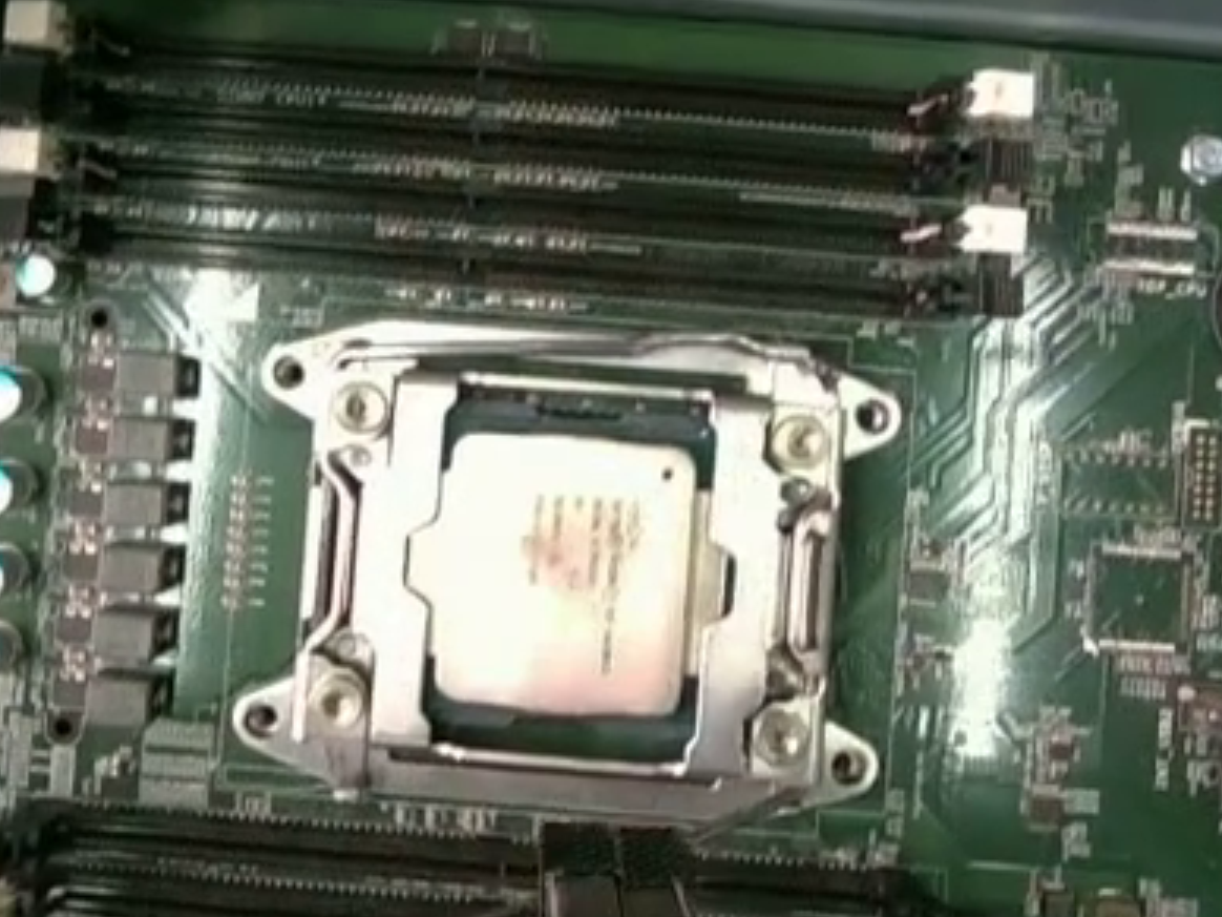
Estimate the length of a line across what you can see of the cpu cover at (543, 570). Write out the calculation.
Physical size ~ 8.3 cm
Edges: (304, 556), (832, 589)
Apparent size = sqrt((832 - 304)**2 + (589 - 556)**2) = 529 px
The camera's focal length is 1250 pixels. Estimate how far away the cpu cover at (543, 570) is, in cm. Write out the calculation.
Depth = focal length * physical size / apparent size = 1250 * 8.3 / 529 = 19.6 cm
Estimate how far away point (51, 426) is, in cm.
20.2
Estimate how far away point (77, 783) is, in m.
0.200
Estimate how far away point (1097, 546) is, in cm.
20.0
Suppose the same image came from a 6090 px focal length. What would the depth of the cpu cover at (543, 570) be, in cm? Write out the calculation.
Depth = focal length * physical size / apparent size = 6090 * 8.3 / 529 = 95.6 cm
